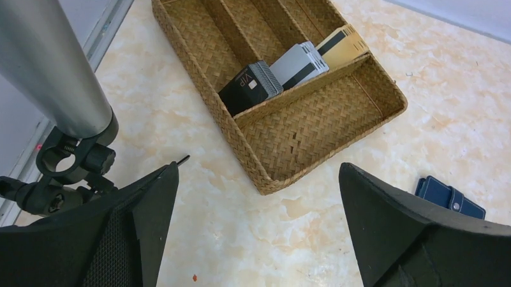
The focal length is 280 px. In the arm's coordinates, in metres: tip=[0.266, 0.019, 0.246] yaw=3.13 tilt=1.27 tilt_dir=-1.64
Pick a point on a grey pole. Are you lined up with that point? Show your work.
Grey pole: at (40, 57)
Spot straight below the gripper: (223, 216)
Gap right in the image: about -0.100 m
Gap up in the image: about 0.034 m
Image right, in the arm's axes = (cos(yaw), sin(yaw)) = (cos(3.13), sin(3.13)) = (-1.000, 0.012)
Image up, in the arm's axes = (-sin(yaw), cos(yaw)) = (-0.012, -1.000)
Move = gap right * image right + gap up * image up = -0.100 * (-1.000, 0.012) + 0.034 * (-0.012, -1.000) = (0.100, -0.035) m
Target = tip + move = (0.266, 0.019) + (0.100, -0.035) = (0.366, -0.016) m
Length of the move = sqrt(0.100^2 + (-0.035)^2) = 0.106 m
Lined up (within 0.02 m)? 0.106 >= 0.02, so no
